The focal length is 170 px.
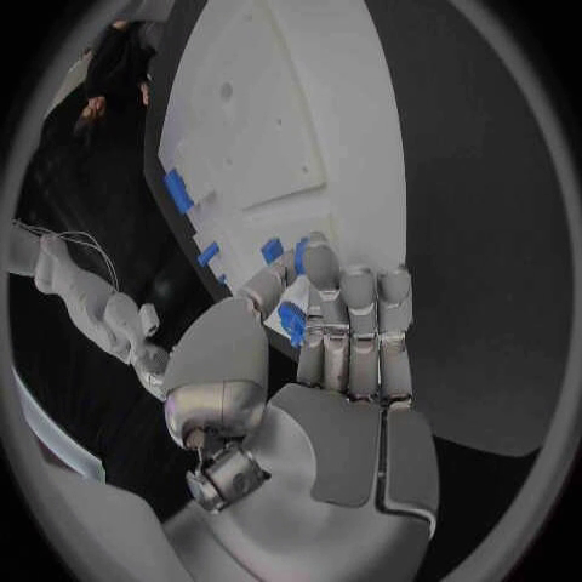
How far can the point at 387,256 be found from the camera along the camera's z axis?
0.10 m

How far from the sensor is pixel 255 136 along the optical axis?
99mm

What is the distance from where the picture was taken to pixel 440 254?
82mm

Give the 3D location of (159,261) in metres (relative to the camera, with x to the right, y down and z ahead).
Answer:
(-0.958, -0.175, 0.945)

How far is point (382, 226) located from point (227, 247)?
21.6 cm

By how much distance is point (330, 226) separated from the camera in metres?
0.11

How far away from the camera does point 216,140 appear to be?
124 mm

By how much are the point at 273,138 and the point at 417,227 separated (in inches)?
4.13

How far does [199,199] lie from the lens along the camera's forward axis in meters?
0.19

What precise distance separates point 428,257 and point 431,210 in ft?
0.09

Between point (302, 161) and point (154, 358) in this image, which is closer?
point (302, 161)

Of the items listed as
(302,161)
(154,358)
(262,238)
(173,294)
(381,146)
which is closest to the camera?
(381,146)

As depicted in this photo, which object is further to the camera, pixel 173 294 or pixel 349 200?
pixel 173 294

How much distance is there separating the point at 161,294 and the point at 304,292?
133.8 cm

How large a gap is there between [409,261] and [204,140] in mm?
214

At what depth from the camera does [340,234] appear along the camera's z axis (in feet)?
0.39

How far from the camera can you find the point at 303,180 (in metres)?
0.10

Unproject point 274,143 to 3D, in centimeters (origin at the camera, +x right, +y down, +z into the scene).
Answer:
(-1.3, -8.0, 9.5)

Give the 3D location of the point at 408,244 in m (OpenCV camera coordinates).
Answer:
(0.078, -0.026, 0.096)

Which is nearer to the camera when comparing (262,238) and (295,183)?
(295,183)

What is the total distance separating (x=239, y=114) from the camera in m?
0.09

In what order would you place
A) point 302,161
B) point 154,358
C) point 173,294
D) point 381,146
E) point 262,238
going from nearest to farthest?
point 381,146
point 302,161
point 262,238
point 154,358
point 173,294

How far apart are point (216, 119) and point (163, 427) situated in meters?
1.34
